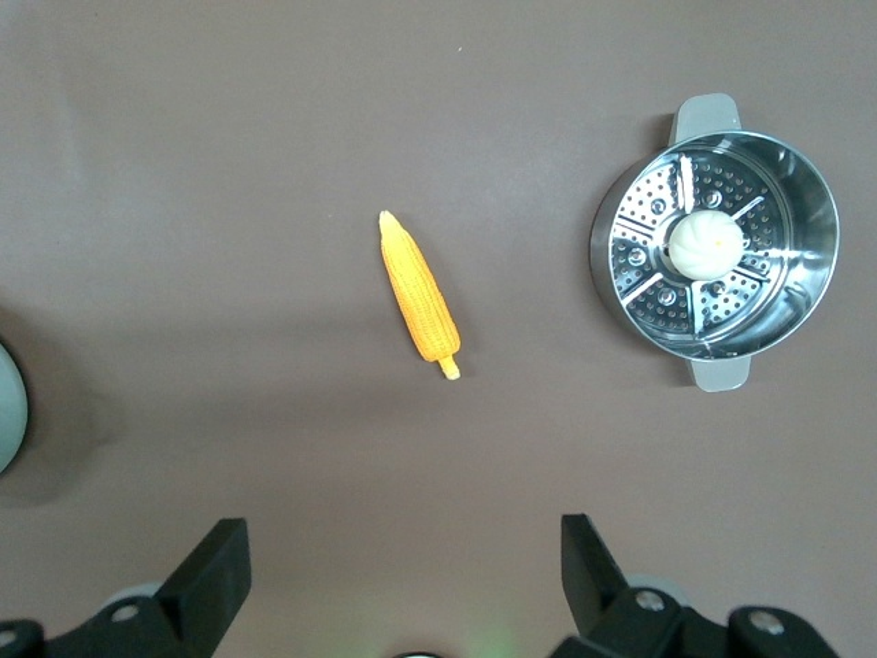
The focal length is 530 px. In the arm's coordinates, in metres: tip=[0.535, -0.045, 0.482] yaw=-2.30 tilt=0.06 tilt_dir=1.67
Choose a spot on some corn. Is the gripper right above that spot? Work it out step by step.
Corn: pixel (430, 325)
Where the gripper would land: (444, 321)
Offset right in the image ≈ -0.015 m
Offset up in the image ≈ -0.004 m
Image right, in the arm's axes = (cos(yaw), sin(yaw)) = (cos(-2.30), sin(-2.30)) = (-0.666, -0.746)
Image up, in the arm's axes = (-sin(yaw), cos(yaw)) = (0.746, -0.666)
Move = offset right · image right + offset up · image up = -0.015 · (-0.666, -0.746) + (-0.004) · (0.746, -0.666) = (0.007, 0.014) m
Target = tip + move = (0.535, -0.045) + (0.007, 0.014) = (0.542, -0.031) m
Length of the move = √(0.007² + 0.014²) = 0.016 m
Lined up (within 0.02 m)? 0.016 < 0.02, so yes
